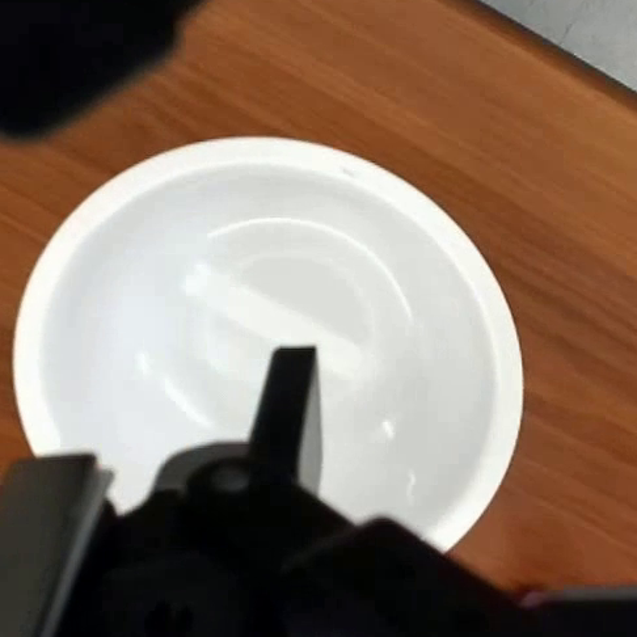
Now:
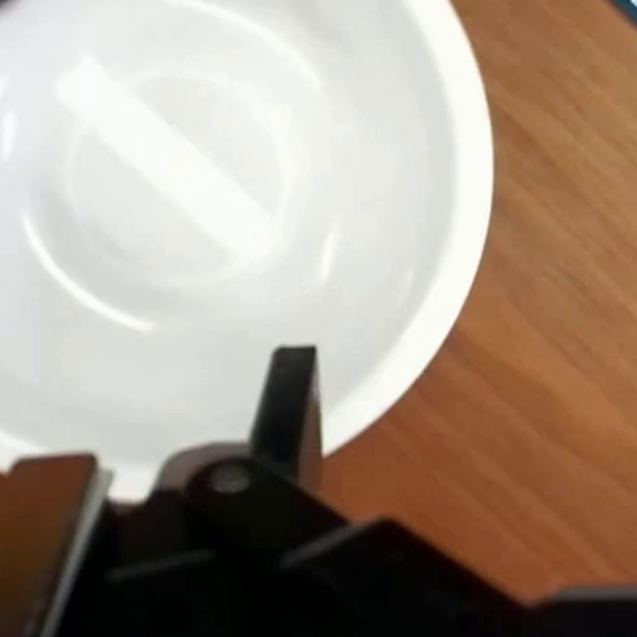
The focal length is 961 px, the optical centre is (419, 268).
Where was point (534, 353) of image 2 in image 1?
[598, 400]
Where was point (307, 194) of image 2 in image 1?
[388, 326]
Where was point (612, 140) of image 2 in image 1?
[636, 221]
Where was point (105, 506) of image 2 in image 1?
on the gripper
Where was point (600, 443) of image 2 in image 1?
out of view
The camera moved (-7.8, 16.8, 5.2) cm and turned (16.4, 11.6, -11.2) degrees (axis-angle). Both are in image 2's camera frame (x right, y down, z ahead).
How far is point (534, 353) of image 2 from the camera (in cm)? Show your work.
Same point in image 1: (598, 400)
Lens distortion: small
Corrected for the turn = (598, 400) rotated by (-16.4, -11.6, 11.2) degrees = (349, 711)
Parallax in y = 711 - 353 = 358 px
Pixels from centre = 711 - 268 = 443 px
Depth = (focal length × move down - pixels from centre × move ahead) / parallax = (961 × 16.8 - 443 × 5.2) / 358 = (16144.8 - 2303.6) / 358 = 13841.2 / 358 = 38.7 cm
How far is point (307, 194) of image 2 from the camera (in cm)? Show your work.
Same point in image 1: (388, 326)
Lens distortion: small
Corrected for the turn = (388, 326) rotated by (-16.4, -11.6, 11.2) degrees = (141, 592)
Parallax in y = 592 - 194 = 398 px
Pixels from centre = 592 - 268 = 324 px
Depth = (focal length × move down - pixels from centre × move ahead) / parallax = (961 × 16.8 - 324 × 5.2) / 398 = (16144.8 - 1684.8) / 398 = 14460 / 398 = 36.3 cm
